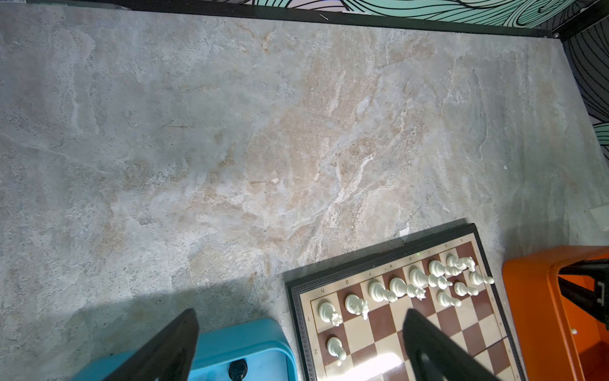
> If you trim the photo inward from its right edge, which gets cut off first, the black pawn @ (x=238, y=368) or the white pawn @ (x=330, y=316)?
The white pawn
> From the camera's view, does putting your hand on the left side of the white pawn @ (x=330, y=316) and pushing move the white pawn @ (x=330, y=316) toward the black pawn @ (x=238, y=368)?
No
